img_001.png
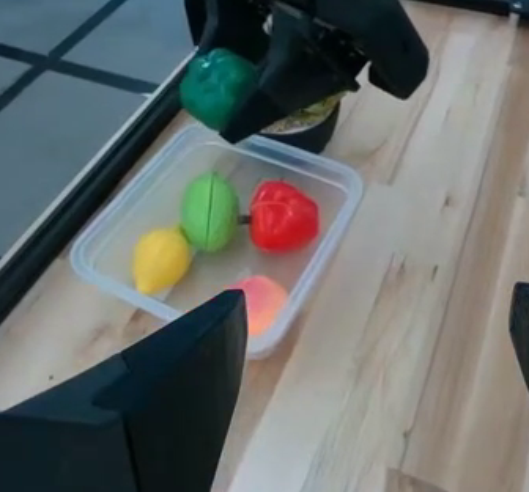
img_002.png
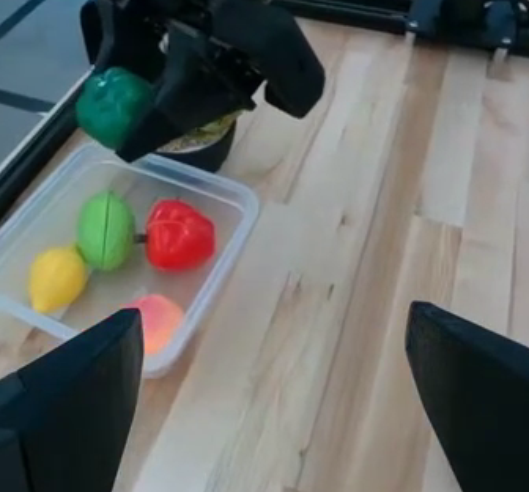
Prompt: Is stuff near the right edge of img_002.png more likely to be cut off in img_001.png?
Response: Yes

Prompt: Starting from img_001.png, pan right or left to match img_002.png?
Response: Right

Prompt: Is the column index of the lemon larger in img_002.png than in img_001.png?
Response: No

